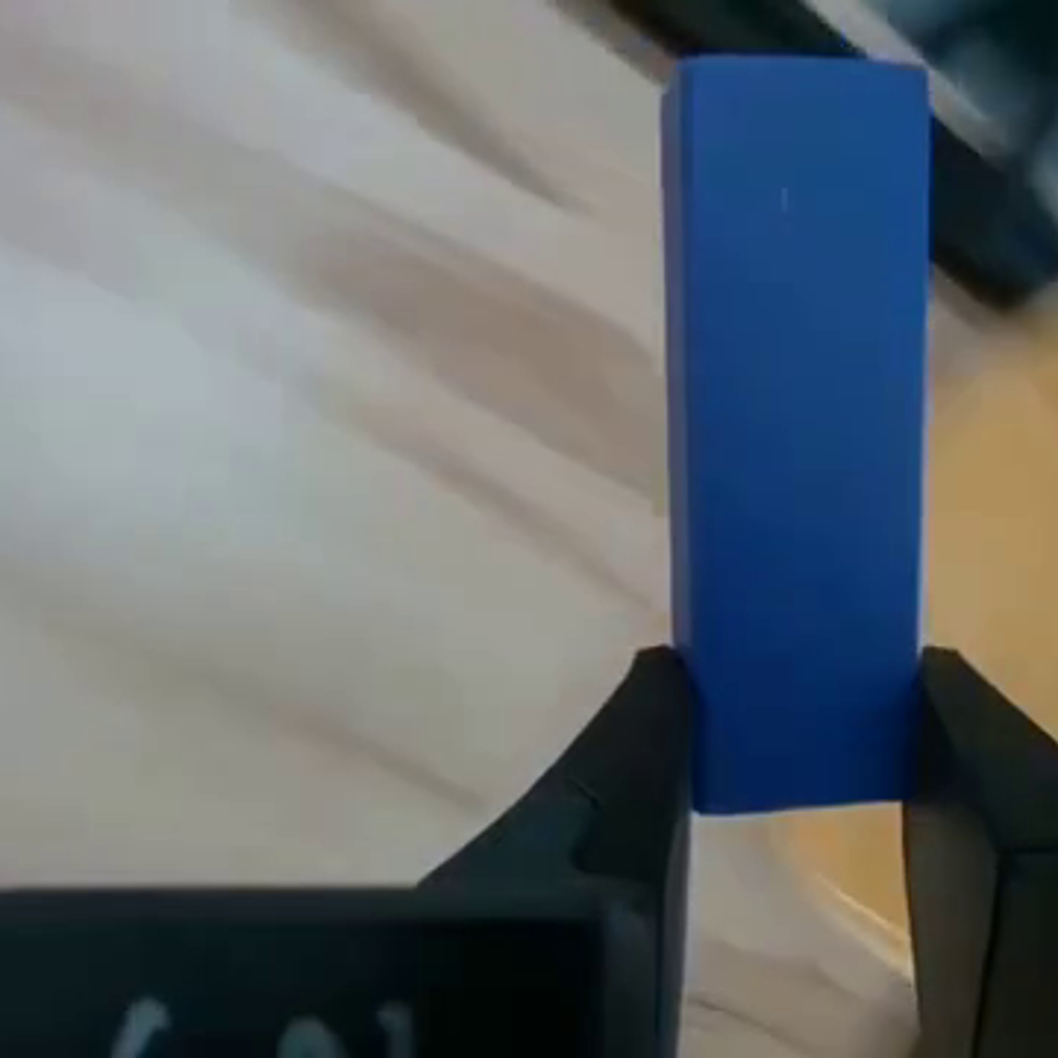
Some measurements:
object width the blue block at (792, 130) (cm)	2.4
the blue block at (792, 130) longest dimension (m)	0.071
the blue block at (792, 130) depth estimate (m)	0.087
